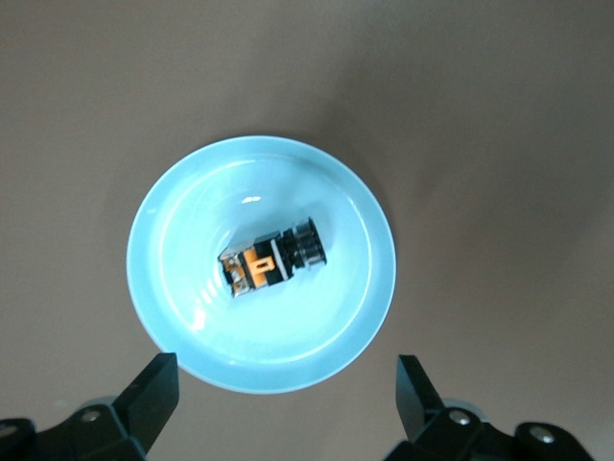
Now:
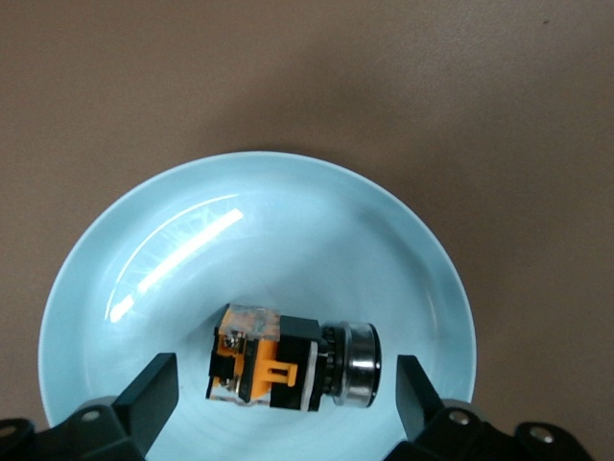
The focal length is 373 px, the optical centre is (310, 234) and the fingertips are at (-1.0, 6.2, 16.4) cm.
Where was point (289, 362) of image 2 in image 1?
[265, 257]
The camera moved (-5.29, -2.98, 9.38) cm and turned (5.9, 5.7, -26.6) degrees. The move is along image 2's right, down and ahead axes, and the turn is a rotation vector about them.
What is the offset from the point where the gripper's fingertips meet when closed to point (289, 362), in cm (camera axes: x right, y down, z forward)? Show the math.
Match in image 1: (265, 257)
Lens distortion: small
Without the rotation = (265, 257) rotated by (-5.9, -5.7, 26.6) degrees = (213, 263)
Parallax in y = 263 − 362 = -99 px
Pixels from centre = 263 − 234 = 29 px
Depth = (focal length × move down − pixels from centre × move ahead) / parallax = (373 × (-2.98) − 29 × 9.38) / (-99) = (-1111.54 − 272.02) / (-99) = -1383.56 / (-99) = 14.0 cm
Right of the camera = (x − centre x) × depth / focal length = (289 − 310) × 14.0 / 373 = -0.8 cm
Down from the camera = (y − centre y) × depth / focal length = (362 − 234) × 14.0 / 373 = 4.8 cm
From the fingertips = (right, down, depth) − fingertips = (-0.8, 4.8, 14.0) − (-1.0, 6.2, 16.4) = (0.2, -1.4, -2.4) cm
Between the fingers? maybe
